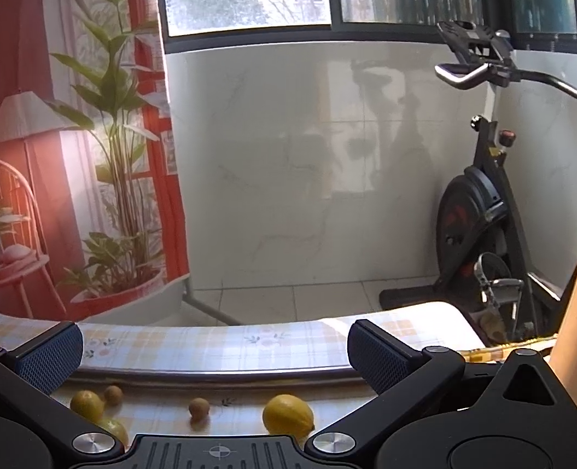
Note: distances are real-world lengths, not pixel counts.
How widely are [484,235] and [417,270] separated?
600 mm

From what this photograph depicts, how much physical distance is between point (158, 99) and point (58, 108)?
13.22 inches

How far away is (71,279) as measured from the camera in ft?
3.641

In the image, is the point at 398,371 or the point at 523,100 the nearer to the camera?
the point at 398,371

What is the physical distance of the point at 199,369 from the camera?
1.875 feet

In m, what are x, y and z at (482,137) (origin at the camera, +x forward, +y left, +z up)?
(1.149, -0.612, 0.292)

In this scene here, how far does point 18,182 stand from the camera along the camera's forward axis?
36.13 inches

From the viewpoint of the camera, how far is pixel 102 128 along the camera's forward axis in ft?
3.533

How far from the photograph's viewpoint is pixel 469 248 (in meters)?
1.221

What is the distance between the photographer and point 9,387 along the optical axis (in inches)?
2.51

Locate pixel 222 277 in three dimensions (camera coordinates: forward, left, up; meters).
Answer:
(1.679, 0.270, -0.180)

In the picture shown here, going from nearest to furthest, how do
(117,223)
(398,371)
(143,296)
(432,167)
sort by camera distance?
(398,371), (117,223), (143,296), (432,167)

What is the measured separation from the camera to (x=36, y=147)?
3.069ft

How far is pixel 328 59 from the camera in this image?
4.571 feet

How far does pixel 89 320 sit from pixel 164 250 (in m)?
0.346

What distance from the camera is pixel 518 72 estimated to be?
1007mm

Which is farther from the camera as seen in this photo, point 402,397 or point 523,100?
point 523,100

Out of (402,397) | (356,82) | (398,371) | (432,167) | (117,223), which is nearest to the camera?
(402,397)

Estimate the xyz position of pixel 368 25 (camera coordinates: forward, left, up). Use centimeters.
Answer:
(142.4, -34.0, 79.4)

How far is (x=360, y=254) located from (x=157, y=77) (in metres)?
1.051

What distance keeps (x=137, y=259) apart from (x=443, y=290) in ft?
3.566

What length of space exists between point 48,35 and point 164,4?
24.45 inches

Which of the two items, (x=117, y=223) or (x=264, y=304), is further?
(x=264, y=304)
